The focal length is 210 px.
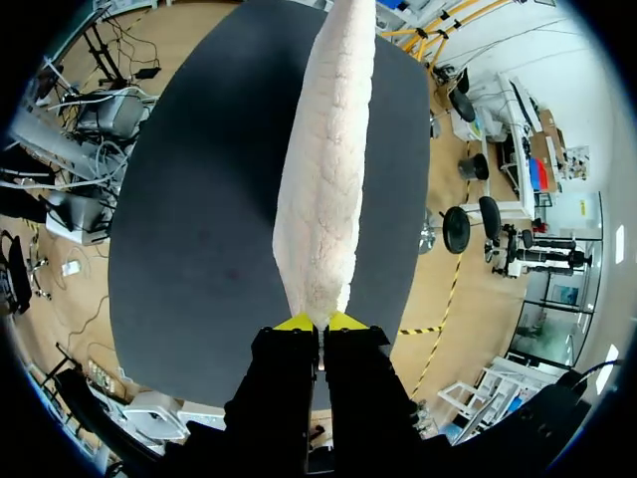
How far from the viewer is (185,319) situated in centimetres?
31.3

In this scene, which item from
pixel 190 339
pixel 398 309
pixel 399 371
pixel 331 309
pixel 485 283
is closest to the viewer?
pixel 331 309

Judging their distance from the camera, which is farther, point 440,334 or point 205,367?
point 440,334

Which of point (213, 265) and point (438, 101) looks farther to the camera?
point (438, 101)

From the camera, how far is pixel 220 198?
1.102ft

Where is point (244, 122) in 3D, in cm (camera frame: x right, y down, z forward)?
(-15.3, -22.0, 34.3)

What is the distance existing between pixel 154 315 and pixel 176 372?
0.14 metres

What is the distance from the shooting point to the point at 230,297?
0.34m

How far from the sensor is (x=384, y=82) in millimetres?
449

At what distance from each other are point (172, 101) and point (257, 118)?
20.4 cm

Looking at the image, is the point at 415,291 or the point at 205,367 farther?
the point at 415,291

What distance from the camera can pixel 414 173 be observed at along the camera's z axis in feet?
1.57

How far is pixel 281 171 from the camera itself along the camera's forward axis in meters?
0.37

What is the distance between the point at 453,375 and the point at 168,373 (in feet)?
9.24

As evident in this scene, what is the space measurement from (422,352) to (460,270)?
0.83 m

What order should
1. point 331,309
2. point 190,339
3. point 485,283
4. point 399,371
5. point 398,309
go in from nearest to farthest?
point 331,309 < point 190,339 < point 398,309 < point 399,371 < point 485,283

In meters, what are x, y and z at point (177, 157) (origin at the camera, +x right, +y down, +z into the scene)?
(-0.272, -0.147, 0.302)

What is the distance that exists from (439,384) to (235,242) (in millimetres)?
2631

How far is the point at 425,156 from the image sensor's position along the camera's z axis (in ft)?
1.62

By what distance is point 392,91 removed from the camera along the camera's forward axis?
0.46 m

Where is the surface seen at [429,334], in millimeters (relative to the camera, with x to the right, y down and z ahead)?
(935, 859, 1537)

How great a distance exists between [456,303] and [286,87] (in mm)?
2104

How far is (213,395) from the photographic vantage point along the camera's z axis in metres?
0.32
